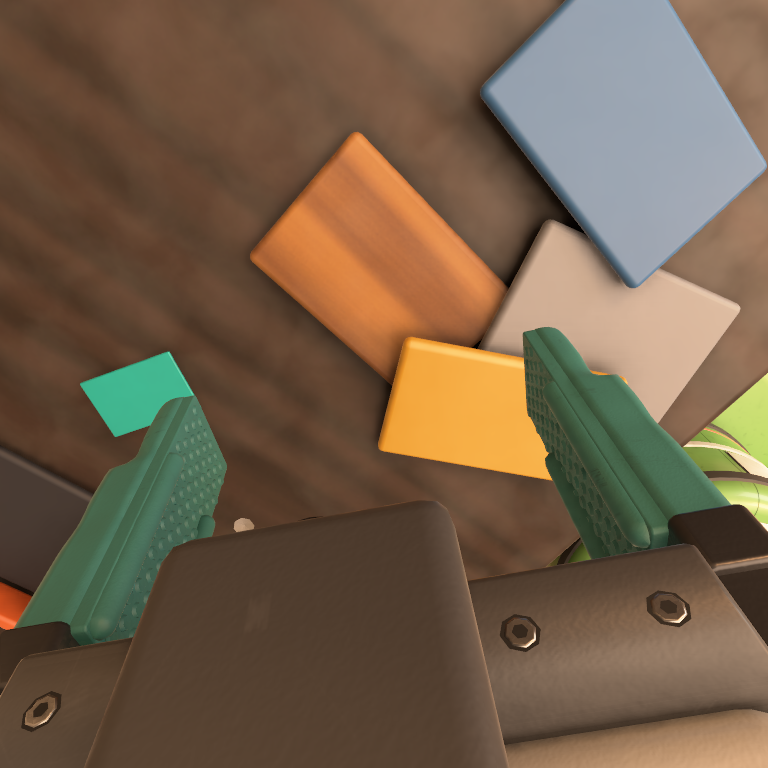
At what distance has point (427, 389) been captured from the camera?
307mm

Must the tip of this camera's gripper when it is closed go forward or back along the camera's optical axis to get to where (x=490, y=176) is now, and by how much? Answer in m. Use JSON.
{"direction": "forward", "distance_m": 0.122}

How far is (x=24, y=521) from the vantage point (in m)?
0.37

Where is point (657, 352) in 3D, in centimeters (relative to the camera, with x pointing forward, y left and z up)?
(30.8, -16.0, 1.8)

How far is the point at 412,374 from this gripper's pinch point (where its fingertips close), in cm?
14.4

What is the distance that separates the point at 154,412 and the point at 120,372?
3.2 cm

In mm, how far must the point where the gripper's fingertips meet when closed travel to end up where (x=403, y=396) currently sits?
154

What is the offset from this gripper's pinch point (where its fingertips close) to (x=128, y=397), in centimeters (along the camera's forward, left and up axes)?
(17.9, 15.8, -0.3)

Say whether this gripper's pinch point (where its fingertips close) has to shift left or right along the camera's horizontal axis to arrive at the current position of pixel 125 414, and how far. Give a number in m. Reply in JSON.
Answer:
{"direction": "left", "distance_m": 0.162}

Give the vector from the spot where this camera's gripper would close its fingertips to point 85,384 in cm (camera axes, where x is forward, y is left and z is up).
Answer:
(17.5, 18.4, 0.5)

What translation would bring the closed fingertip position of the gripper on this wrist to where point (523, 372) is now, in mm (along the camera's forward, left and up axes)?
(136, -83, 12)

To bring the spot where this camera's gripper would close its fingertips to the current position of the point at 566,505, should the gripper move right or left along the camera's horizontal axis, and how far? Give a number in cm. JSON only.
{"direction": "right", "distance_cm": 4.8}

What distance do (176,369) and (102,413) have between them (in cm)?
6.2

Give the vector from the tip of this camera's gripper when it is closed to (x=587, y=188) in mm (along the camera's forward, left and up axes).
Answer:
(101, -105, 102)

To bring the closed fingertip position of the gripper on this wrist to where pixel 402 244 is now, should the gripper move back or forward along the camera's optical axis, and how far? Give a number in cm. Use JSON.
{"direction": "forward", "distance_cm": 12.8}

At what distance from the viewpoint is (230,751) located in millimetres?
38

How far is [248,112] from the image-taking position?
269mm

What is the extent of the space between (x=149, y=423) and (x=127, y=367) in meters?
0.04

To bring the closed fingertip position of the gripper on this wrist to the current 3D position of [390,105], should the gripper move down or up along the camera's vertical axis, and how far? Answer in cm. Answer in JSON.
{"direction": "up", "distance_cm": 14.6}

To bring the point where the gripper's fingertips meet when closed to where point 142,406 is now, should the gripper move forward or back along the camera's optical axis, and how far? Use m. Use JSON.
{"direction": "forward", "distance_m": 0.181}
